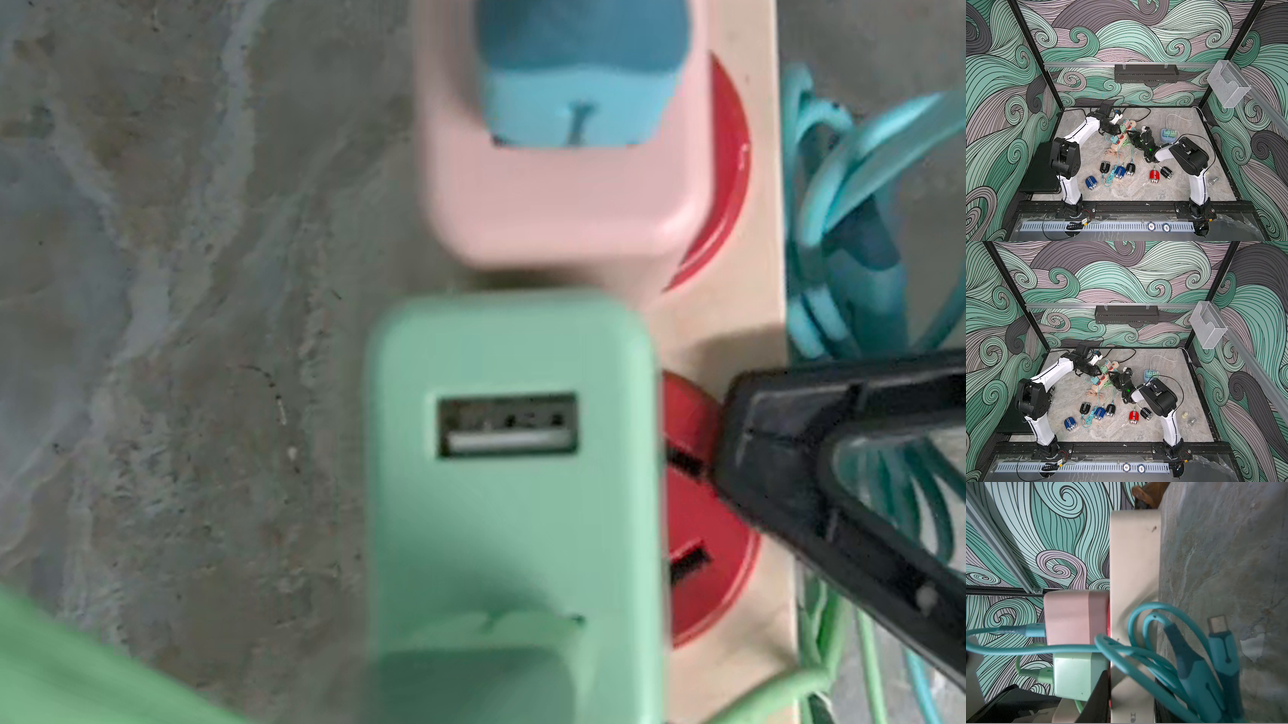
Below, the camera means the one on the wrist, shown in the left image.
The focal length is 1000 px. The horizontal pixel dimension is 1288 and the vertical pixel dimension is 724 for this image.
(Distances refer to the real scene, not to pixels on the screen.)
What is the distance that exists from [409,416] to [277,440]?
0.423 feet

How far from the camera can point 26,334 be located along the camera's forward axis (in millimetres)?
213

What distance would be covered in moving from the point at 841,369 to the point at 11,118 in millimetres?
172

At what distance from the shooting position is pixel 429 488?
0.094 m

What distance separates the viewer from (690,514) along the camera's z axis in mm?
132

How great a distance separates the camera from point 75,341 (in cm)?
21.4

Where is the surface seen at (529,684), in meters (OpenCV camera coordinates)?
(0.004, 0.027, 0.086)

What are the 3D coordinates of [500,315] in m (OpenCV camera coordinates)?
(0.002, -0.004, 0.093)

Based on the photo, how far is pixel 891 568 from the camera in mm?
126

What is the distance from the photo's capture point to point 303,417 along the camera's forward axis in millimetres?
219

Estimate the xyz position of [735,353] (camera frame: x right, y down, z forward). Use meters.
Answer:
(0.036, -0.001, 0.136)

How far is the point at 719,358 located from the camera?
0.136 meters

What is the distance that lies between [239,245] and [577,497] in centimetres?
14.6

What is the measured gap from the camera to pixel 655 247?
3.60 inches

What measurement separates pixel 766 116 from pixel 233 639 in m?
0.145

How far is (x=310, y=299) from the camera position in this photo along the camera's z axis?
0.729 ft

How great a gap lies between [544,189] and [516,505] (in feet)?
0.089
